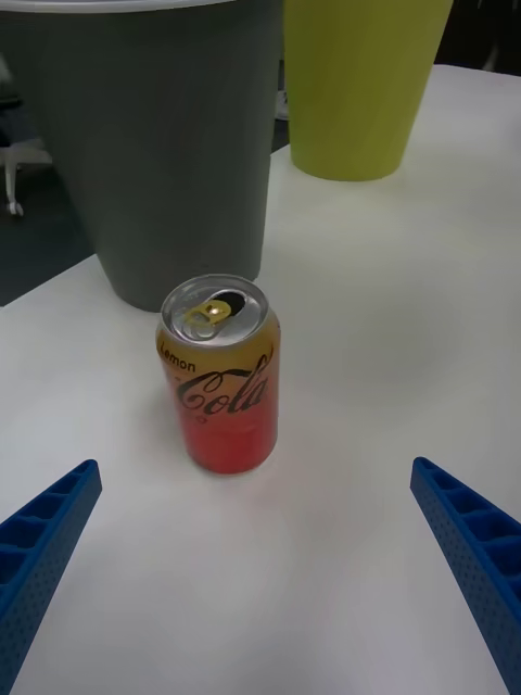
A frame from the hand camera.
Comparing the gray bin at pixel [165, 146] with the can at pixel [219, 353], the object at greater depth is the gray bin.
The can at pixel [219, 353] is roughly 2.3 inches across.
